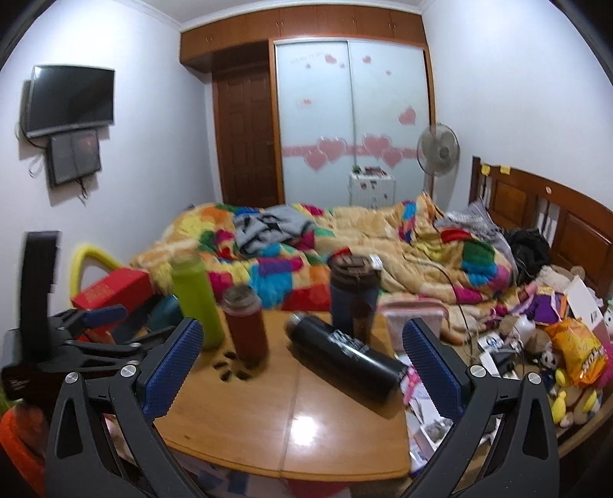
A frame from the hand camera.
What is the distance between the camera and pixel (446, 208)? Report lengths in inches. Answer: About 71.3in from the camera.
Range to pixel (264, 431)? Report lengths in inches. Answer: 9.7in.
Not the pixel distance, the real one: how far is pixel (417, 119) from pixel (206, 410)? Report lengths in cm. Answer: Looks like 248.2cm.
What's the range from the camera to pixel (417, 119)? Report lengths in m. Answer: It's roughly 1.794m from the lens.
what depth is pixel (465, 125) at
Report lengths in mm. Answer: It's about 1272mm away.
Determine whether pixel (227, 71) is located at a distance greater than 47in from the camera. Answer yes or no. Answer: Yes
